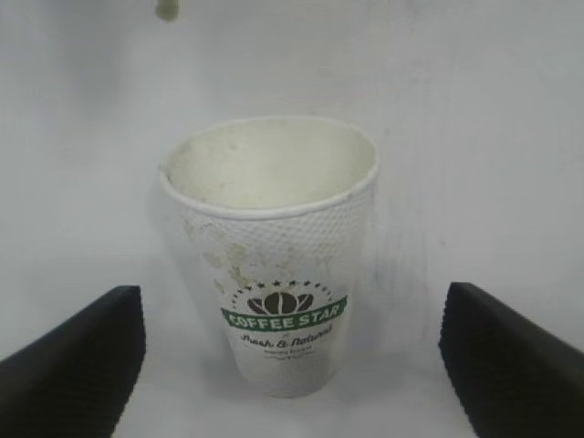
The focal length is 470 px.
Prompt: Estimate the distance from the camera to pixel (279, 157). (in cm) Roughly is fine.
Response: 23cm

Prompt: What is the distance between the camera and pixel (495, 413)? (in cm) Roughly is fine.
Response: 10cm

Prompt: how far away is pixel (277, 129) from the camera in this shot
(in cm) Roughly is fine.
Response: 22cm

